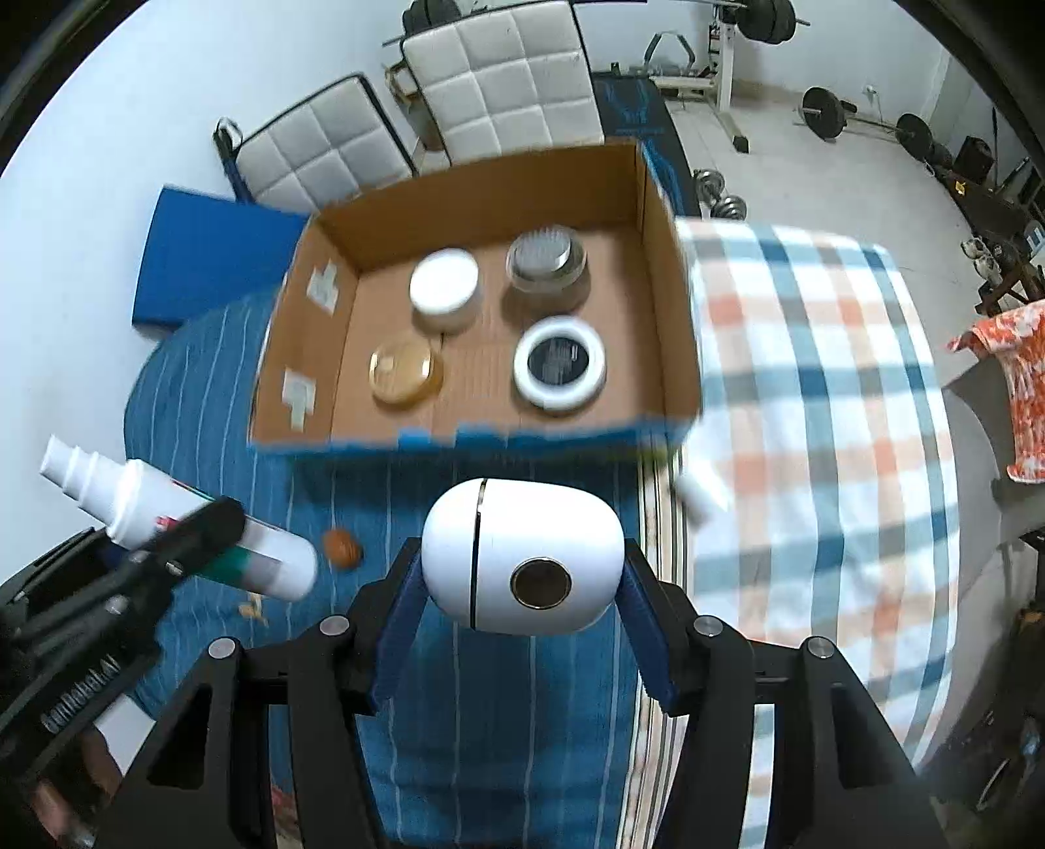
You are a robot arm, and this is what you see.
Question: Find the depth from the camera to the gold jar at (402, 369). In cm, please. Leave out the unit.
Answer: 33.7

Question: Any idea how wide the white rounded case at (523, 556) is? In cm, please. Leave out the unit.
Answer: 5.5

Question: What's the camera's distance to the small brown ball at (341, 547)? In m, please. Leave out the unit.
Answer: 0.329

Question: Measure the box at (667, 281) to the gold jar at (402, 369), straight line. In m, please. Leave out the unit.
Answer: 0.228

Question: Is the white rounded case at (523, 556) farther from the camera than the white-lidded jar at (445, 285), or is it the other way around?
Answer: white-lidded jar

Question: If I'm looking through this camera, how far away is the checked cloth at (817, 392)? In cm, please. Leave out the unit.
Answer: 27.3

